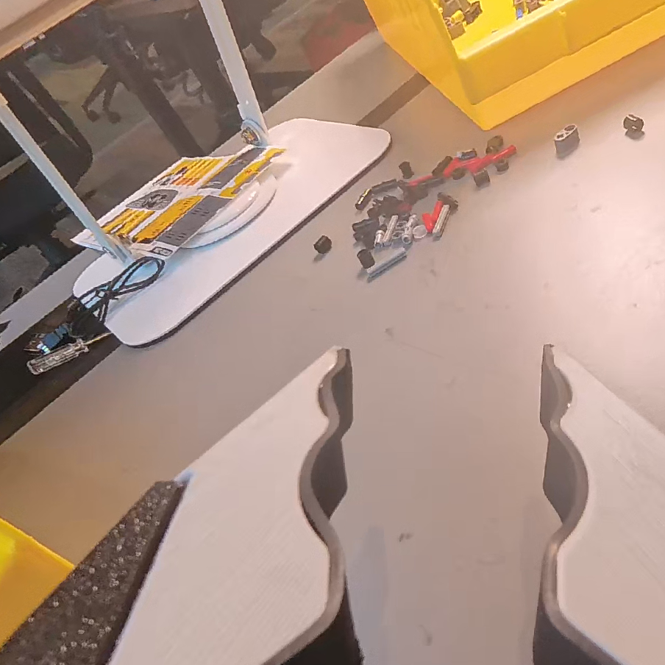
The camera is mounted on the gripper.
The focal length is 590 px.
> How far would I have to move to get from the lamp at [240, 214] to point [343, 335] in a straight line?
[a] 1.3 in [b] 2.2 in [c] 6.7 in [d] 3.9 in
[c] 6.7 in
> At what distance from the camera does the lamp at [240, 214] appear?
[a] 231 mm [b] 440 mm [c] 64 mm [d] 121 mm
[b] 440 mm
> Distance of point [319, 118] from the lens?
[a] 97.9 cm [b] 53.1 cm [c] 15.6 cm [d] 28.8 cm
[b] 53.1 cm
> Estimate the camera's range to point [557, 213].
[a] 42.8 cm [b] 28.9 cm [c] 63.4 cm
[b] 28.9 cm
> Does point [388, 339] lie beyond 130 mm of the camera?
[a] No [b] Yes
[b] Yes
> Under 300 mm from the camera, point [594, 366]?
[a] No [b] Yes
[b] Yes
